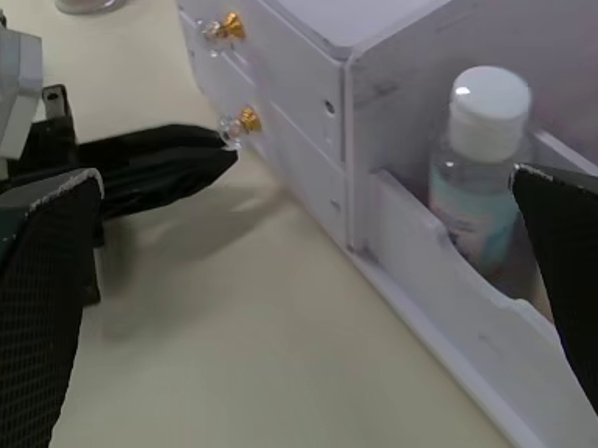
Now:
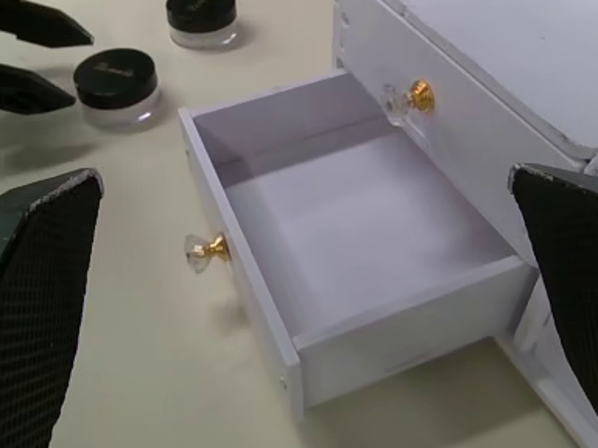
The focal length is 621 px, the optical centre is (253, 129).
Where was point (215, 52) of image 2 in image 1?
[99, 14]
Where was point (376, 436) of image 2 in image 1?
[229, 338]
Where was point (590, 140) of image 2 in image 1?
[346, 40]
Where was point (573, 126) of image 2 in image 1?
[330, 31]
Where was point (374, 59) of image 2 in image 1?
out of view
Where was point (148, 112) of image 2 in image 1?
hidden
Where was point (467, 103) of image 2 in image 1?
[262, 25]
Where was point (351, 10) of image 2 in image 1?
out of view
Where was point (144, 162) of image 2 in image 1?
hidden
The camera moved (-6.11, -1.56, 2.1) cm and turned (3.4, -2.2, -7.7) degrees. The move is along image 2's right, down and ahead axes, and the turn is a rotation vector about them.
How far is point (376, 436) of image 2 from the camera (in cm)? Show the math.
Same point in image 1: (229, 338)
Lens distortion: small
With the camera's turn undone = (229, 338) rotated by (-3.4, 2.2, 7.7) degrees = (222, 376)
Disparity in x = 222 − 376 = -154 px
Pixels from centre = 222 − 253 = -31 px
Depth = (focal length × move right − pixels from centre × move ahead) / disparity = (621 × (-6.11) − (-31) × 2.1) / (-154) = (-3794.31 − (-65.1)) / (-154) = -3729.21 / (-154) = 24.2 cm
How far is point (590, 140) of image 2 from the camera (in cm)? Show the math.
Same point in image 1: (346, 40)
Lens distortion: small
With the camera's turn undone = (346, 40) rotated by (-3.4, 2.2, 7.7) degrees = (378, 92)
Disparity in x = 378 − 590 = -212 px
Pixels from centre = 378 − 253 = 125 px
Depth = (focal length × move right − pixels from centre × move ahead) / disparity = (621 × (-6.11) − 125 × 2.1) / (-212) = (-3794.31 − 262.5) / (-212) = -4056.81 / (-212) = 19.1 cm
